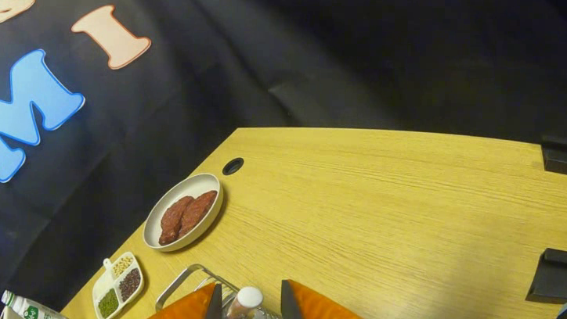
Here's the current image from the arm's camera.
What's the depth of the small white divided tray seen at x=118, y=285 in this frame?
33.4 cm.
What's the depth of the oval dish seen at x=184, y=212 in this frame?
42.8 cm.
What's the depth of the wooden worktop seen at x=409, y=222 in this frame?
23.9 cm.
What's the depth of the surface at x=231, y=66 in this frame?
83.3 cm.
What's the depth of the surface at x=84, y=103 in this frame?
54.3 cm.
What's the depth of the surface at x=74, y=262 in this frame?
47.4 cm.
